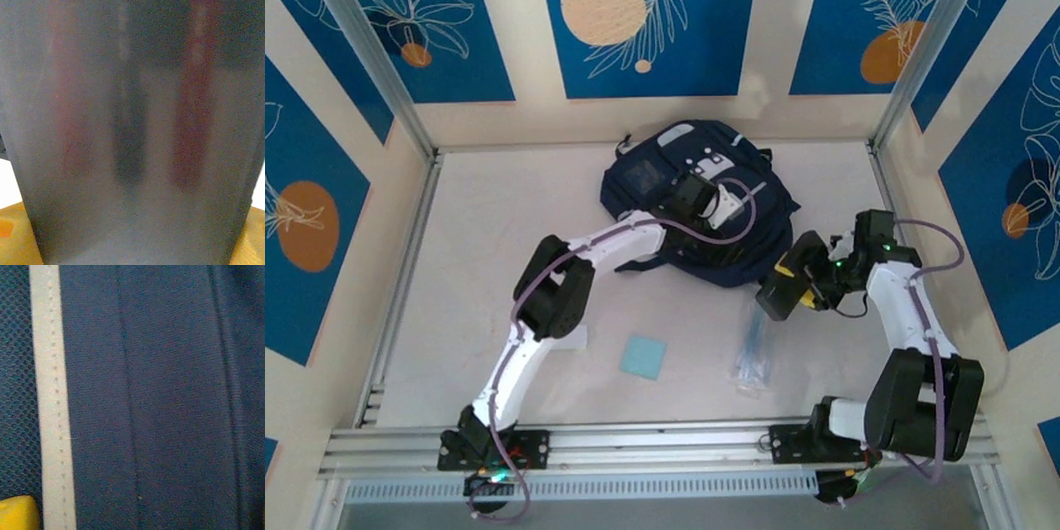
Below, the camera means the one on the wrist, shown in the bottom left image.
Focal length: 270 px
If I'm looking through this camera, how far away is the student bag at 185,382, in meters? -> Close to 0.100 m.
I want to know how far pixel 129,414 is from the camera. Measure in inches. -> Close to 3.6 in.
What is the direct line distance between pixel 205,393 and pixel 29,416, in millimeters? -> Looks like 63 mm.
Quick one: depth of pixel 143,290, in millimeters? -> About 103 mm from the camera.
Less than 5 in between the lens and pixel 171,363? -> yep
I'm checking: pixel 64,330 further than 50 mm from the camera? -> yep
